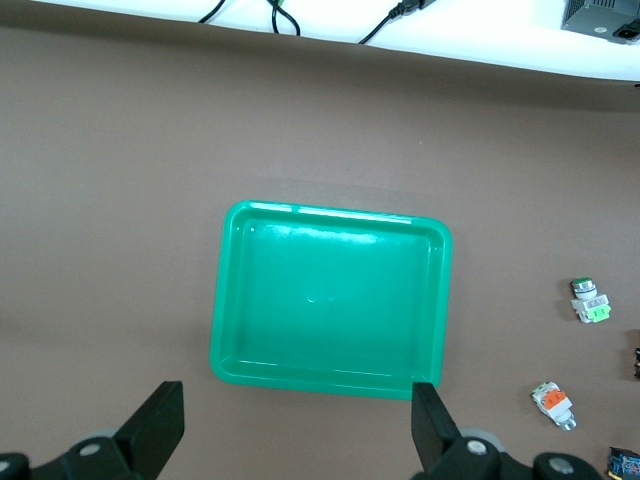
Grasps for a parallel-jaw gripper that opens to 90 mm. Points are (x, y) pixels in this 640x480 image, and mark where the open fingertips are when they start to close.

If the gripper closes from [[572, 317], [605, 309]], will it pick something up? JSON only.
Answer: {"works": true}

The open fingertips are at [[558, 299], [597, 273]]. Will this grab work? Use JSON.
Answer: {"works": true}

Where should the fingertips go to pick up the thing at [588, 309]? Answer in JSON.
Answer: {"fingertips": [[564, 312], [610, 303]]}

